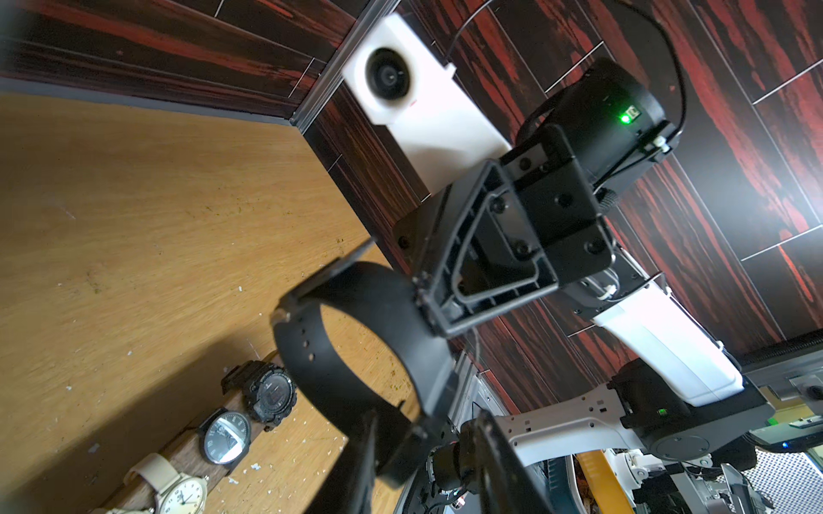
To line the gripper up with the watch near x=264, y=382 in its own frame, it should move 6.3 inches to the left and 5.9 inches down.
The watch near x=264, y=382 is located 10.4 inches from the end effector's fingertips.
